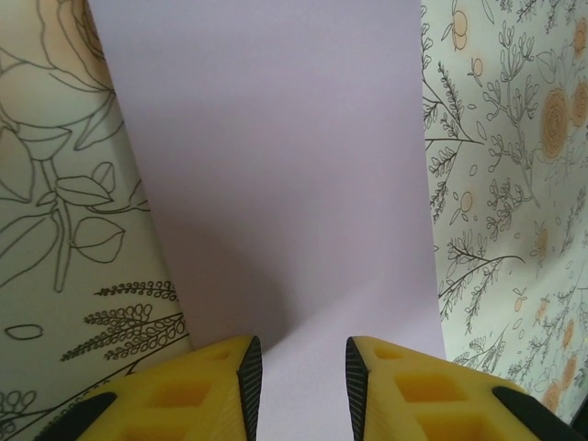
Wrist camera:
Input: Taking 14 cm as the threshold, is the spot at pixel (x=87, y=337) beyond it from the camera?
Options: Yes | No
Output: No
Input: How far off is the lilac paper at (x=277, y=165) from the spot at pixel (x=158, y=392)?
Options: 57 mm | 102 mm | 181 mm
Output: 57 mm
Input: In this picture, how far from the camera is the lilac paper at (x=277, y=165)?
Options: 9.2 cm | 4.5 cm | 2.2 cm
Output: 9.2 cm
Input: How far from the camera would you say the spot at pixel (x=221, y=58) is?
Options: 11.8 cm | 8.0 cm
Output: 8.0 cm
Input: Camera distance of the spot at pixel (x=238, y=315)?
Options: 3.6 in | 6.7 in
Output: 3.6 in
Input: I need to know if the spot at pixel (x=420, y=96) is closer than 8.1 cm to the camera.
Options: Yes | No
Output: No
